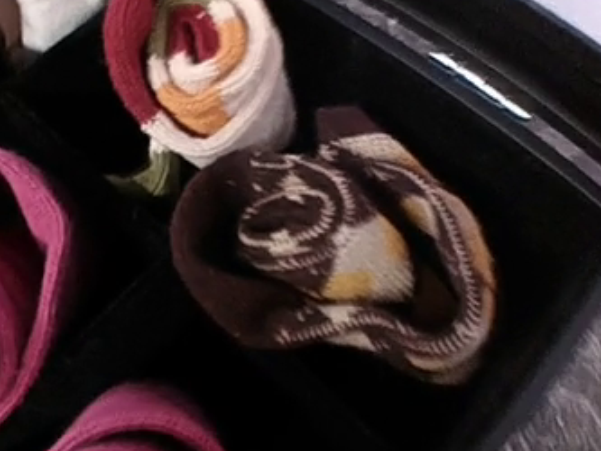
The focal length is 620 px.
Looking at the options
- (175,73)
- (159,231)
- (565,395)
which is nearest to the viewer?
(175,73)

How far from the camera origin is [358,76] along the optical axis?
0.170m

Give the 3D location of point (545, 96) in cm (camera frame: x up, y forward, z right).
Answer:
(3.4, 15.0, 6.3)

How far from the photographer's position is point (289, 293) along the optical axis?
14.0 cm

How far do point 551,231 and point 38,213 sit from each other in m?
0.128

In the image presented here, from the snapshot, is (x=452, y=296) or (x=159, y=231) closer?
(x=452, y=296)

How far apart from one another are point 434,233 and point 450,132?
3.6 cm

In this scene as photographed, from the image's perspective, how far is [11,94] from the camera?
0.590 feet

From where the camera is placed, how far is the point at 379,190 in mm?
147

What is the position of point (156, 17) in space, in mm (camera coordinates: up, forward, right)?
(50, 140, -33)

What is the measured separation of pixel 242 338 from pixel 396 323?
0.110ft

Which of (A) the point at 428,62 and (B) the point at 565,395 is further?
(B) the point at 565,395

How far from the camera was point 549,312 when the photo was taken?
0.134 m

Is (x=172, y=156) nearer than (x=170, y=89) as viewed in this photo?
No

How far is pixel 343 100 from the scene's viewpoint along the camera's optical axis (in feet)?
0.578

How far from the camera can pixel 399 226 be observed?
14.6 centimetres

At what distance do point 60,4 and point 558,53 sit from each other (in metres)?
0.175

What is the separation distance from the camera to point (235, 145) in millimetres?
145

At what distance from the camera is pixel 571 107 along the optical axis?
5.82 inches

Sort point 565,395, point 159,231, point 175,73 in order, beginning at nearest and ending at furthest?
1. point 175,73
2. point 159,231
3. point 565,395

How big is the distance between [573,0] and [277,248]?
98 mm

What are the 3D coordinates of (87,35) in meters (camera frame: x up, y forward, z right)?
(0.065, 0.192, -0.070)

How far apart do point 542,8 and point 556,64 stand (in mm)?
15
